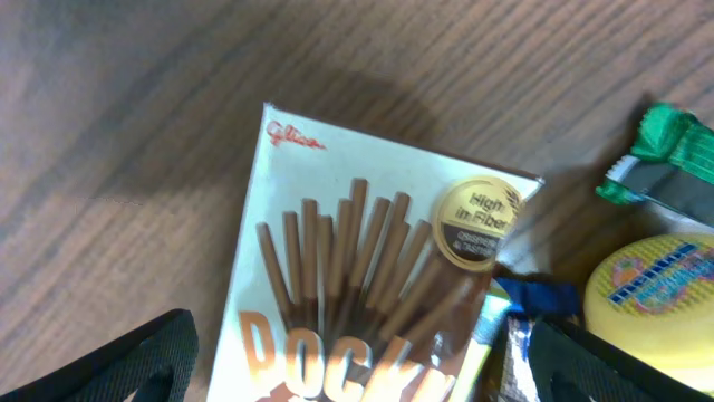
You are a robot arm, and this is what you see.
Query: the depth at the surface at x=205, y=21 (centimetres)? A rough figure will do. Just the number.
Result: 14
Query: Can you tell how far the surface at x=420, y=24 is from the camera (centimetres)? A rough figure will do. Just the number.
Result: 13
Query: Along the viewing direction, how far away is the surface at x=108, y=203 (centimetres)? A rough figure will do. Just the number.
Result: 15
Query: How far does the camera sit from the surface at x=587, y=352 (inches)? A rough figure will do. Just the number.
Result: 3
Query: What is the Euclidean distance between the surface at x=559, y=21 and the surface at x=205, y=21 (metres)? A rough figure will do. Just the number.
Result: 0.13
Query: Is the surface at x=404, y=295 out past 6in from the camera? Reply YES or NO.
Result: NO
